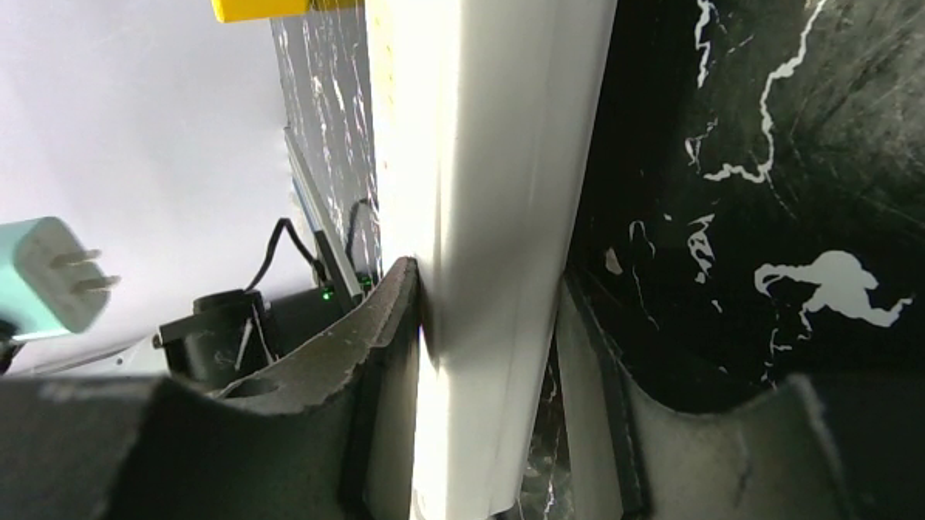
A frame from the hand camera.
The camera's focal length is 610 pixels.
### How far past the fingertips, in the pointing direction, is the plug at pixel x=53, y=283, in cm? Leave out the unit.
3.1

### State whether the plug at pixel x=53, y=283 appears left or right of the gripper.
left

